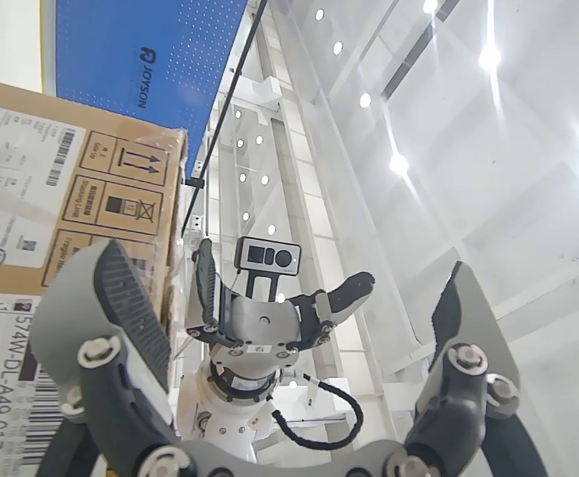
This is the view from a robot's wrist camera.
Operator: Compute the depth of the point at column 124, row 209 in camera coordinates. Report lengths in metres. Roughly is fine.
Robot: 0.2 m.
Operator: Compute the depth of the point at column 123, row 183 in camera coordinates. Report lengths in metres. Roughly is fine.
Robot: 0.2 m.
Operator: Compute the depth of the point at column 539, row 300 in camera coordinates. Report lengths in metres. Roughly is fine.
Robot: 5.9 m.
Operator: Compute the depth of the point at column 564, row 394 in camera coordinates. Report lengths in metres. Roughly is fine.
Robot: 5.0 m.
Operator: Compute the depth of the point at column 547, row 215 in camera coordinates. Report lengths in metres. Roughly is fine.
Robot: 5.8 m.
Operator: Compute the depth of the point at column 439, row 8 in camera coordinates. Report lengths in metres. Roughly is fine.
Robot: 8.1 m.
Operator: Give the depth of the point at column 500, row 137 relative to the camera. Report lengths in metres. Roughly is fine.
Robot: 6.7 m.
